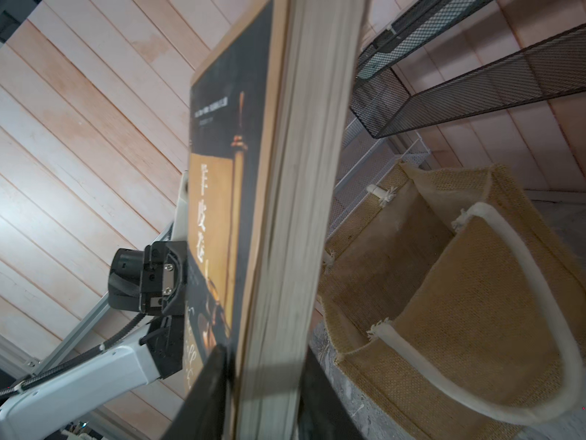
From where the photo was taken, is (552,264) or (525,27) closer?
(552,264)

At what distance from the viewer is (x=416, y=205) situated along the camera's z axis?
16.30 inches

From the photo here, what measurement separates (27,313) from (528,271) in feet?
2.890

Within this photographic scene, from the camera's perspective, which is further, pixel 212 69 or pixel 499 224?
pixel 499 224

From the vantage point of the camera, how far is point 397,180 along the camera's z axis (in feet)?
1.346

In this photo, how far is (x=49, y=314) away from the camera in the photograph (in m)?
0.520

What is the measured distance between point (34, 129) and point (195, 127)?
58.2cm

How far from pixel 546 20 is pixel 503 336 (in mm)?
374

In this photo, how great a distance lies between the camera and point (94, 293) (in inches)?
21.23

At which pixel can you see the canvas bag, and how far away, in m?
(477,305), 0.283 m

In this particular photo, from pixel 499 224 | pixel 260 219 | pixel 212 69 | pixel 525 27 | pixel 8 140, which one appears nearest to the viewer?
pixel 260 219

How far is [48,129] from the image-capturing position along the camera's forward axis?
464 millimetres

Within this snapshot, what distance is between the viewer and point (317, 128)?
0.063 metres

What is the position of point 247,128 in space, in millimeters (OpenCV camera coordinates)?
(-15, -27, 75)

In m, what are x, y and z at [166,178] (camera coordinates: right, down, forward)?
(-0.297, -0.091, 0.542)

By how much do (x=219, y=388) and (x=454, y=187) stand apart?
13.24 inches

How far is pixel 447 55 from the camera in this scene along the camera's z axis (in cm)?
47.4

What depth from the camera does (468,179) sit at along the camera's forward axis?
292 mm
